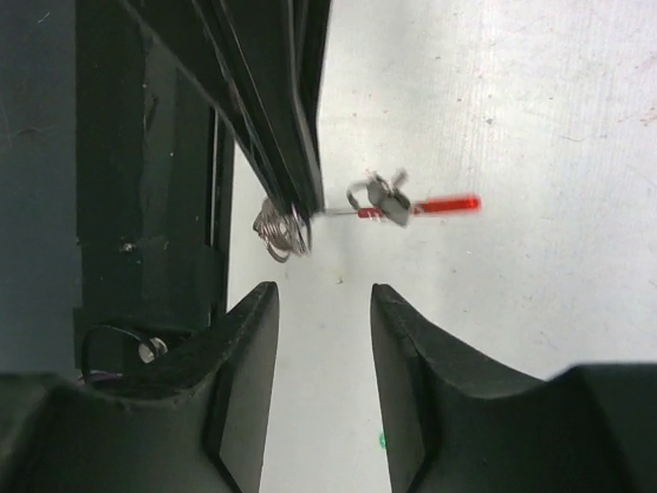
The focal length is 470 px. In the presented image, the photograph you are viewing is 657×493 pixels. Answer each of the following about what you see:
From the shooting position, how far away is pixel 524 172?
39.2cm

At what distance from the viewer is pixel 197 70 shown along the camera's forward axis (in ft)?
0.338

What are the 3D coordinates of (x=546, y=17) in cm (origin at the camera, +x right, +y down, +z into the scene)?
(17.7, -18.6, 36.9)

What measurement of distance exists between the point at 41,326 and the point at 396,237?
0.375m

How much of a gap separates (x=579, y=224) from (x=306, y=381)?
284mm

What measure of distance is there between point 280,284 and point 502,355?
213 mm

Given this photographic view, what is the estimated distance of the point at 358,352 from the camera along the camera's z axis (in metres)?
0.439

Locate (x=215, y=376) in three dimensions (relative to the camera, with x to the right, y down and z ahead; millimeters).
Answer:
(-19, 21, 77)

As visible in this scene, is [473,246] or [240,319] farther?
[473,246]

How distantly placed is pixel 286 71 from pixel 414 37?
0.325m

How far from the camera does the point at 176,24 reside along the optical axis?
0.096 metres

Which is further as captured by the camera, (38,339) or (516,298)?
(38,339)

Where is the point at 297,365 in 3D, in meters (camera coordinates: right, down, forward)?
(-0.030, 0.114, 0.450)

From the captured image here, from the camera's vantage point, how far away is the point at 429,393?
0.066 m

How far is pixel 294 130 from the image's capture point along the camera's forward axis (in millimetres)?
114

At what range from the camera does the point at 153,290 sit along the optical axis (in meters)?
0.457

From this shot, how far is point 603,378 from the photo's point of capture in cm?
3.3

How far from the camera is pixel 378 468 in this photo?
0.455 meters

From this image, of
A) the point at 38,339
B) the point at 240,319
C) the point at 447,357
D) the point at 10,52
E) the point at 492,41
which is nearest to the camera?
the point at 447,357

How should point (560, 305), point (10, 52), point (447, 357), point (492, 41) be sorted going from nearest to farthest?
point (447, 357) → point (492, 41) → point (560, 305) → point (10, 52)

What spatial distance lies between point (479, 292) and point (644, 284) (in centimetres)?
13.8

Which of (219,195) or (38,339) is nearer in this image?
(219,195)

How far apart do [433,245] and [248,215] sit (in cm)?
17.0
